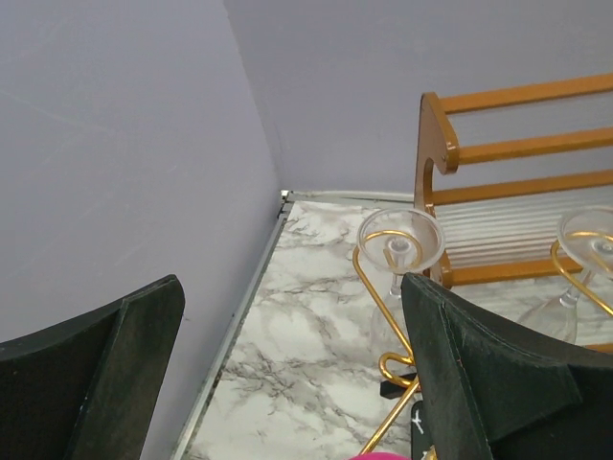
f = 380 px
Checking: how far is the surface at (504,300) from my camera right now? 22 inches
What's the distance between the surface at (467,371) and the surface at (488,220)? 17 inches
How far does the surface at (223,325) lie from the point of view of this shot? 24 inches
